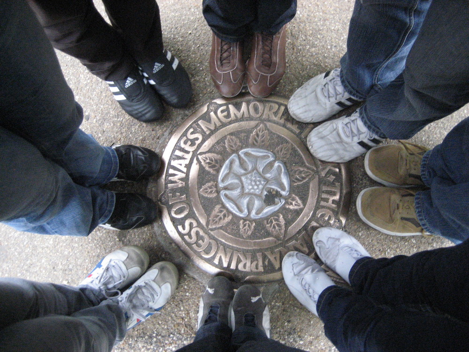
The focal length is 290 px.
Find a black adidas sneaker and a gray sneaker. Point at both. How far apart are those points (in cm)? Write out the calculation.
Black adidas sneaker: at (169, 79), depth: about 82.7 cm
Gray sneaker: at (117, 271), depth: about 78.5 cm
Difference in the image plane: about 53.9 cm
Depth difference = 82.7 - 78.5 = 4.2 cm
Straight-line distance = sqrt(difference in the image plane^2 + depth difference^2) = sqrt(53.9^2 + 4.2^2) = 54.1 cm
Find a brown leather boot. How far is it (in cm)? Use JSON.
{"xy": [266, 62], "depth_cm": 85.6}
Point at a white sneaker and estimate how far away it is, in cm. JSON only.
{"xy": [342, 139], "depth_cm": 79.9}
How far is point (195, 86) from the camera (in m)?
0.924
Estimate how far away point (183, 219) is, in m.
0.834
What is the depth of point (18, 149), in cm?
50.2
